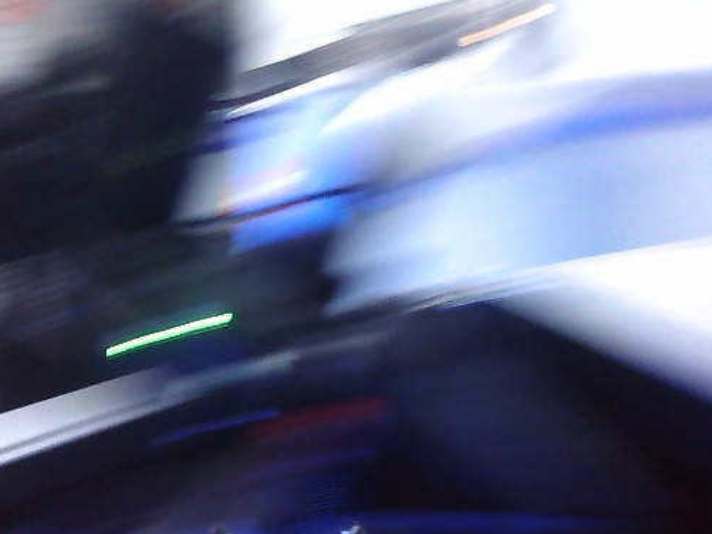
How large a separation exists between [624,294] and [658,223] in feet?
1.19

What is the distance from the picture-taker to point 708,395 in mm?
204

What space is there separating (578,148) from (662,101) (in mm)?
91

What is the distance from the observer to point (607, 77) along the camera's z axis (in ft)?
1.82

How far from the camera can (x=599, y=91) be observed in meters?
0.55

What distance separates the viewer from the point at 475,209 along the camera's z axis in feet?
1.75

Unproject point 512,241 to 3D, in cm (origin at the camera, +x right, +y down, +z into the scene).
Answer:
(13.3, -2.2, 55.8)

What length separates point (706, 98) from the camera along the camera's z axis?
60.0 centimetres

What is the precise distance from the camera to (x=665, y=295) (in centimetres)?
29.5

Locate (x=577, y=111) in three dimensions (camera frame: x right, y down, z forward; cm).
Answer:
(18.3, -12.8, 54.9)

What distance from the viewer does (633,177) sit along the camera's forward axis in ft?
1.95

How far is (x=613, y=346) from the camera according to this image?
244 millimetres

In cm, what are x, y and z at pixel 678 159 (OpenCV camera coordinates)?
(29.6, -9.9, 60.9)

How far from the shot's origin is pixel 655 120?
1.918 ft
